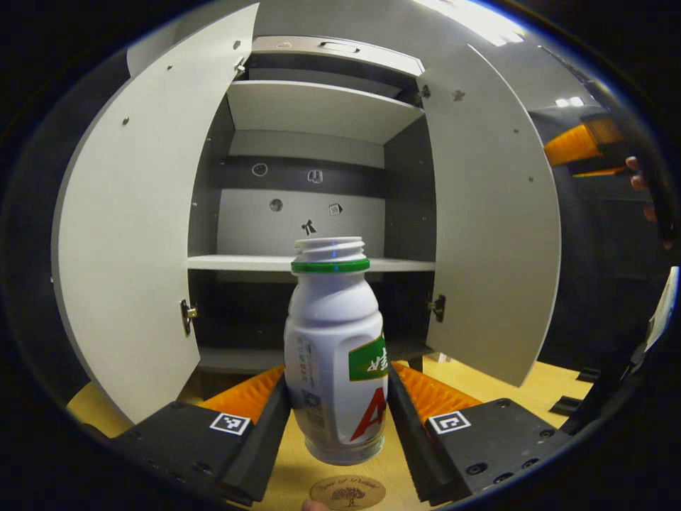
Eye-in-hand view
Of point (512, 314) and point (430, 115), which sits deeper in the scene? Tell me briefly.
Point (430, 115) lies farther out.
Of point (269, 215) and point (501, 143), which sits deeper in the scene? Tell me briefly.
Point (269, 215) lies farther out.
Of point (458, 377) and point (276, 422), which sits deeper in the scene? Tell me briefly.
Point (458, 377) lies farther out.
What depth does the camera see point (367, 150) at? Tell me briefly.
Somewhere near 69 cm.
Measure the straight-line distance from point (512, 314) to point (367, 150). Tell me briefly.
About 68 cm.
